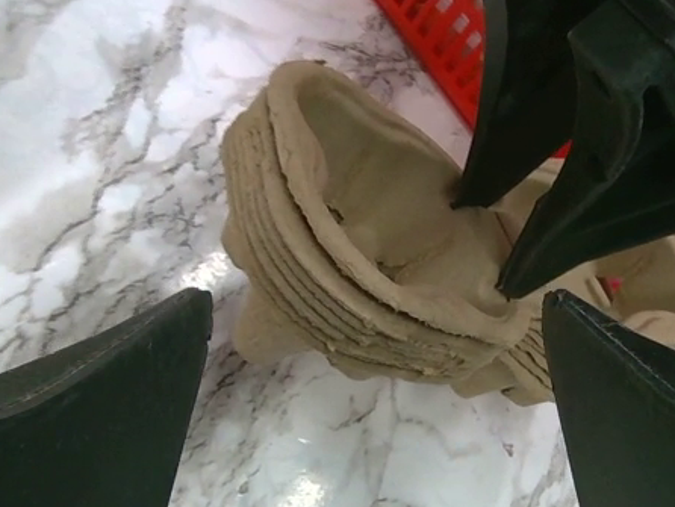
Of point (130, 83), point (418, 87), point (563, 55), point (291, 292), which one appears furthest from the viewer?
point (418, 87)

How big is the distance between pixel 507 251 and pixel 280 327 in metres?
0.096

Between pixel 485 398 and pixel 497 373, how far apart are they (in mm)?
109

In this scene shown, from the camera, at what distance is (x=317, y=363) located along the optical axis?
0.298m

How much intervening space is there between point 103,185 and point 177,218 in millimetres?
36

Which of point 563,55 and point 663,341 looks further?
point 663,341

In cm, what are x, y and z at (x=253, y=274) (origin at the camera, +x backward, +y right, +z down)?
(-17.0, -2.3, 0.6)

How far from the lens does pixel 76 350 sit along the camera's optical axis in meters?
0.108

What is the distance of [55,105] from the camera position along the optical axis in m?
0.288

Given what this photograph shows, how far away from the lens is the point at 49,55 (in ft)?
0.972

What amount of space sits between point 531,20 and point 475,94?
25.2 centimetres

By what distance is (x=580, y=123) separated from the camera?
148 millimetres

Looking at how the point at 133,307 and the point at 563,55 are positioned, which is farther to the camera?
the point at 133,307

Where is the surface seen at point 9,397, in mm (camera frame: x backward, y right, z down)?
(-88, -45, 20)

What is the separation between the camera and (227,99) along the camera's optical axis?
338 mm

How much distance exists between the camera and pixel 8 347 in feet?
0.785

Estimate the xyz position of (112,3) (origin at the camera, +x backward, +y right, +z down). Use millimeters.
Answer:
(-327, -121, -135)

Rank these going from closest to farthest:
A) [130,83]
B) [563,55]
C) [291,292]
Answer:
1. [291,292]
2. [563,55]
3. [130,83]

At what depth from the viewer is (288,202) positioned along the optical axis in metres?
0.158

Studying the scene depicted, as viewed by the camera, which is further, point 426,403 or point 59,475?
point 426,403

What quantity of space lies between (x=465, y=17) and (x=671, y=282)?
0.228m

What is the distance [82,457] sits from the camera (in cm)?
9.6

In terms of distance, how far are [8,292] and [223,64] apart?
0.561ft
